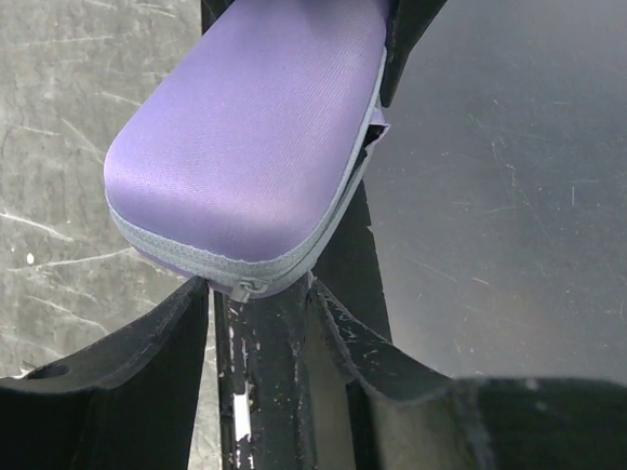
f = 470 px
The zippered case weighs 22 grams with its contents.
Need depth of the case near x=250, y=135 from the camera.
12.8 cm

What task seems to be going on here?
Handling a zippered case with a gripper

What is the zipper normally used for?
Opening and closing the case

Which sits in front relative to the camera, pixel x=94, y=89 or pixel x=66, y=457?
Pixel x=66, y=457

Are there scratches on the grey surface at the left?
Yes, there are

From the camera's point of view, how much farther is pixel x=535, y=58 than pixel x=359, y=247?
9.3 cm

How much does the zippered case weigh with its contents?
The zippered case weighs 22 grams with its contents.

